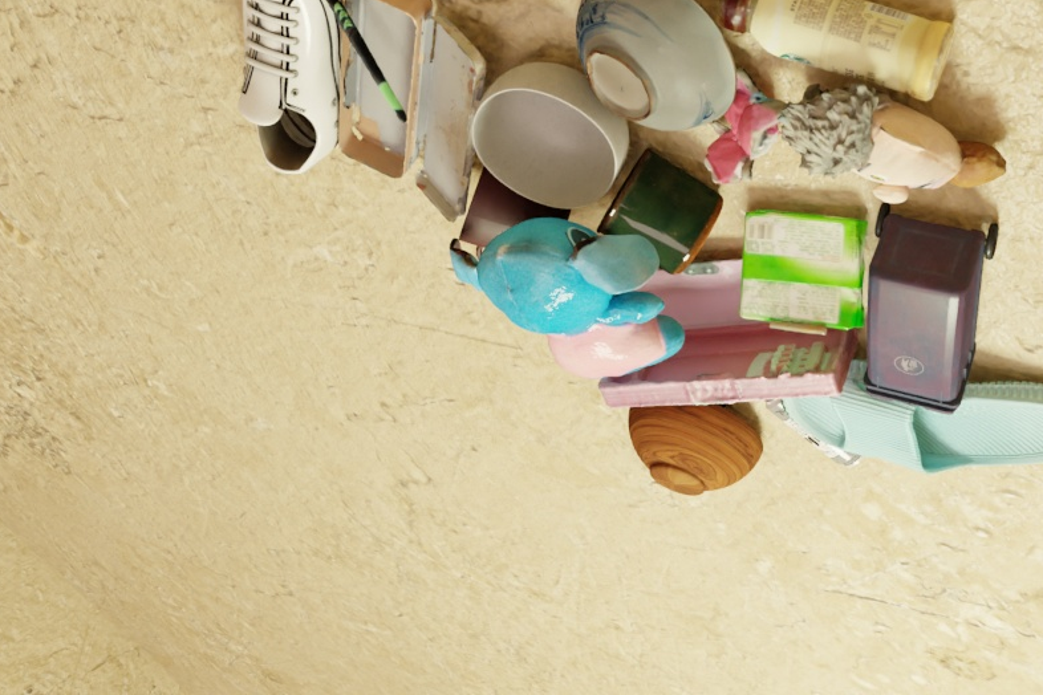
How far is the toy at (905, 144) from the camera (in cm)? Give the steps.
Edge pixels: (786, 105), (986, 183)
Real size: about 15.9 cm
Size in the image = sqrt((986 - 786)^2 + (183 - 105)^2) = 215 px
Focal length: about 1220 px
Depth = focal length * real size / size in the image = 1220 * 15.9 / 215 = 90.2 cm
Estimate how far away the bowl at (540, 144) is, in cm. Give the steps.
Edge pixels: (470, 135), (629, 135)
Real size: about 13.5 cm
Size in the image = 629 - 470 = 159 px
Depth = focal length * real size / size in the image = 1220 * 13.5 / 159 = 103.6 cm
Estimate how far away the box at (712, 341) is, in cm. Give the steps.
Edge pixels: (598, 382), (847, 376)
Real size: about 22.4 cm
Size in the image = sqrt((847 - 598)^2 + (382 - 376)^2) = 249 px
Depth = focal length * real size / size in the image = 1220 * 22.4 / 249 = 109.8 cm
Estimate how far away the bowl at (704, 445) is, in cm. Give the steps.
Edge pixels: (634, 450), (763, 447)
Real size: about 13.5 cm
Size in the image = sqrt((763 - 634)^2 + (450 - 447)^2) = 129 px
Depth = focal length * real size / size in the image = 1220 * 13.5 / 129 = 127.7 cm
